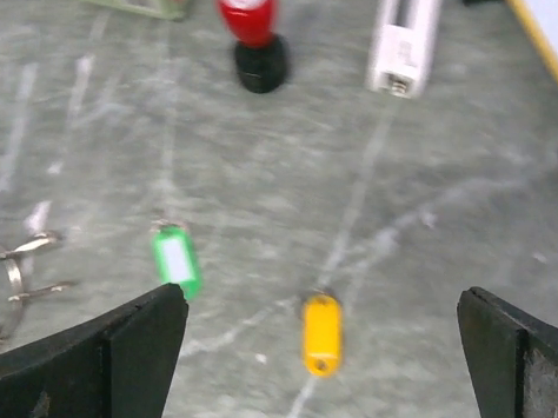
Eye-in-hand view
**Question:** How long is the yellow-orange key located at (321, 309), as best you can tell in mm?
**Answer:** around 50mm

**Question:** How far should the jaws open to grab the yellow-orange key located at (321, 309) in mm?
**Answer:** around 23mm

